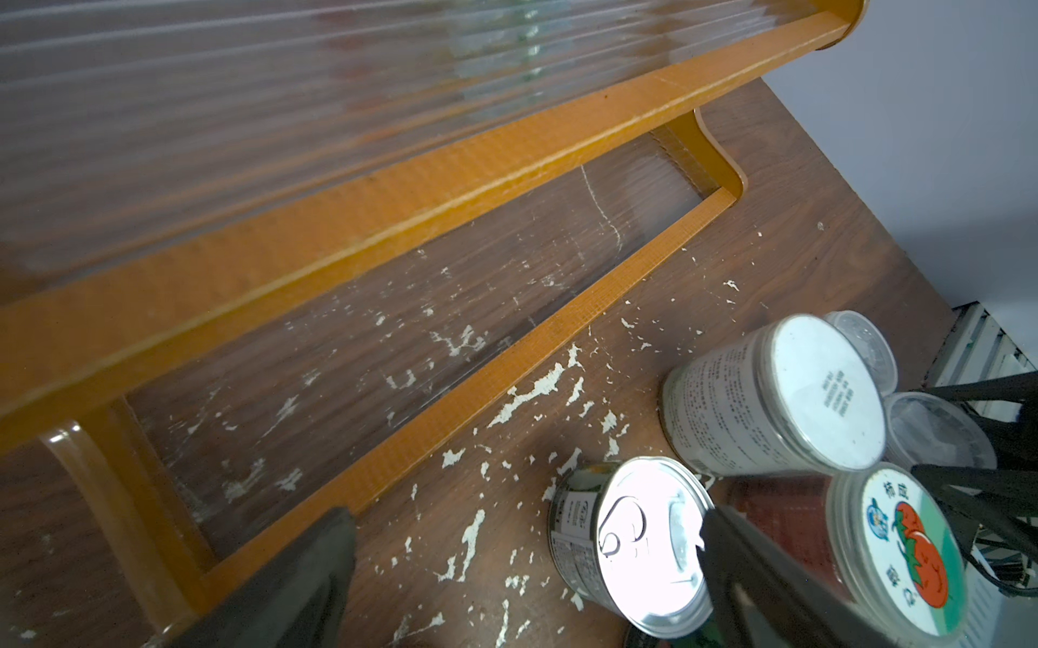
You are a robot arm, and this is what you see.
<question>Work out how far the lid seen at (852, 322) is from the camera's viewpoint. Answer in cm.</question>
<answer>roughly 29.8 centimeters</answer>
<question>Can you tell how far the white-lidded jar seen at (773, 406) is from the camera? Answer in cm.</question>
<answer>roughly 19.7 centimeters</answer>
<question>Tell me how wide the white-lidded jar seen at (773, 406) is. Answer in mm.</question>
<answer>roughly 83 millimeters</answer>
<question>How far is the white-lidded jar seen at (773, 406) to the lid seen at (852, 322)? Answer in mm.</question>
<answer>roughly 173 millimeters</answer>
